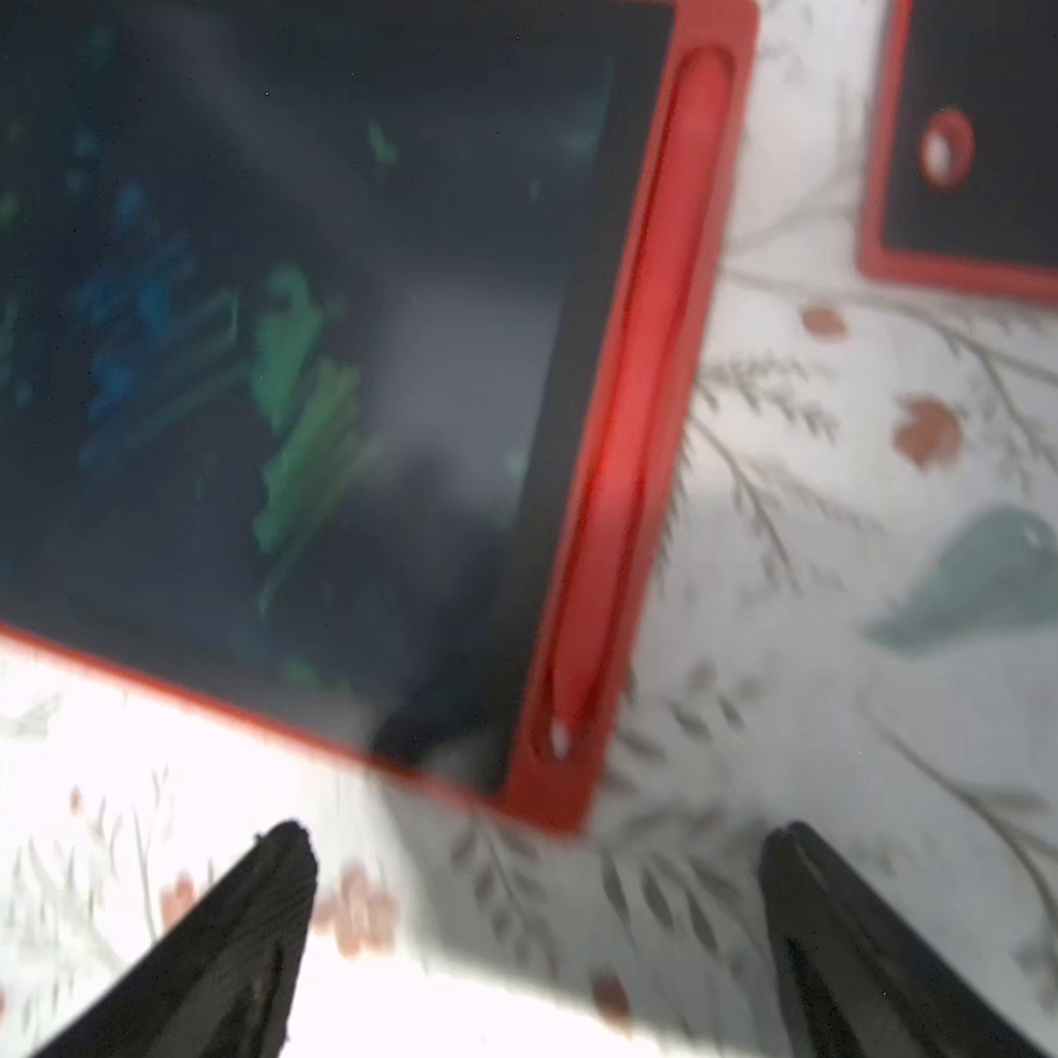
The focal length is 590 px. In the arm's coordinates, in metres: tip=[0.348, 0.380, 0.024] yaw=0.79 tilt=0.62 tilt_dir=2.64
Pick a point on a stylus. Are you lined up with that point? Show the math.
Stylus: at (642, 365)
Where the gripper would land if lowered vertically: (557, 844)
Gap right in the picture ≈ 0.015 m
Gap up in the picture ≈ 0.076 m
Picture right, in the arm's axes = (cos(yaw), sin(yaw)) = (cos(0.79), sin(0.79)) = (0.704, 0.710)
Picture up, in the arm's axes = (-sin(yaw), cos(yaw)) = (-0.710, 0.704)
Move = gap right × picture right + gap up × picture up = 0.015 × (0.704, 0.710) + 0.076 × (-0.710, 0.704) = (-0.043, 0.064) m
New position = tip + move = (0.348, 0.380) + (-0.043, 0.064) = (0.305, 0.444) m
Length of the move = √((-0.043)² + 0.064²) = 0.077 m
Lined up (within 0.02 m)? 0.077 ≥ 0.02, so no
